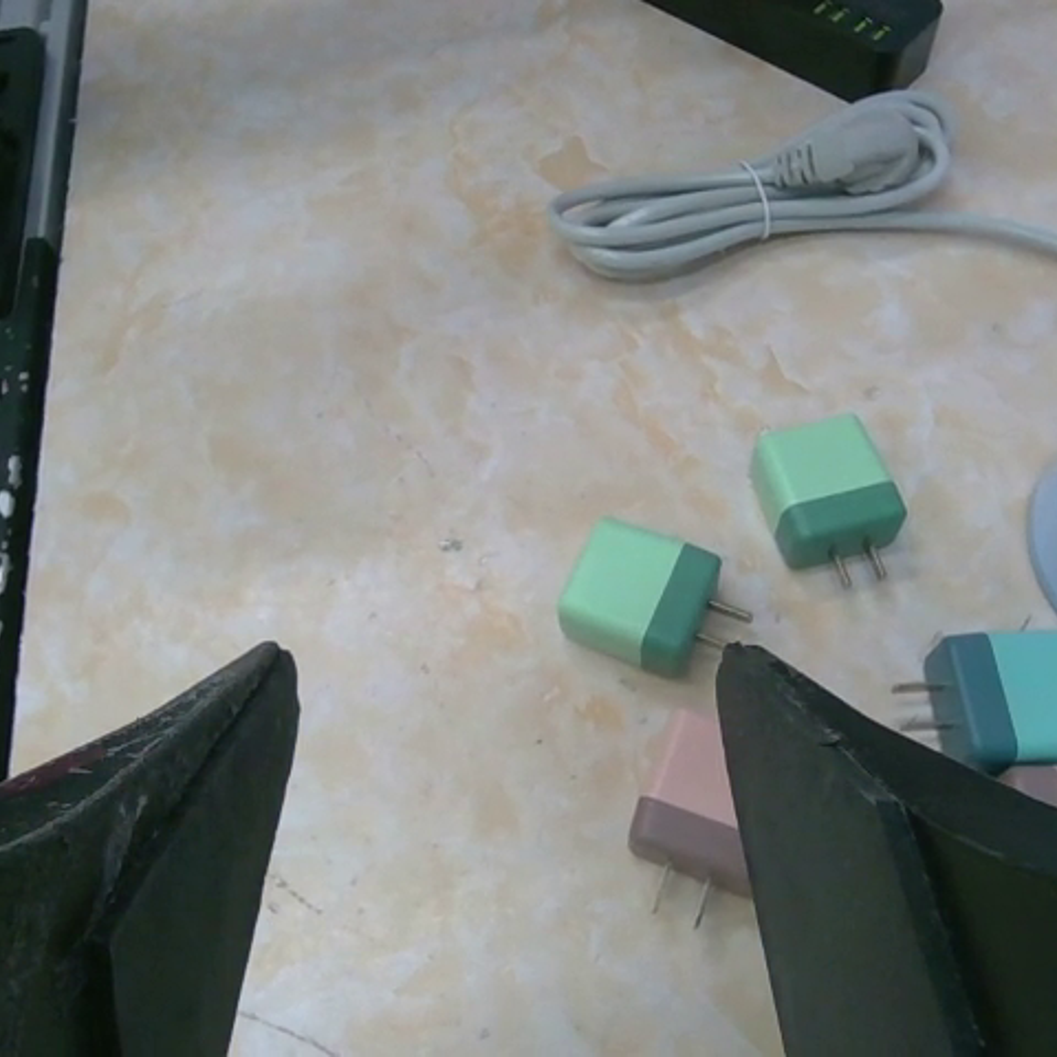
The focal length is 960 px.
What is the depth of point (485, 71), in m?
0.479
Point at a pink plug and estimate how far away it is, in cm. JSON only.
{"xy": [683, 831], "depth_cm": 28.1}
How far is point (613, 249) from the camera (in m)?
0.392
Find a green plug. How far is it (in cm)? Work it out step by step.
Position in the image: (831, 505)
Edge pixels: (771, 526), (890, 479)
Size in the image = sqrt((890 - 771)**2 + (526 - 479)**2) = 128 px
Actual size ~ 4.4 cm
Distance = focal length * actual size / size in the image = 960 * 4.4 / 128 = 33.0 cm
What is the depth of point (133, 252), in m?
0.442
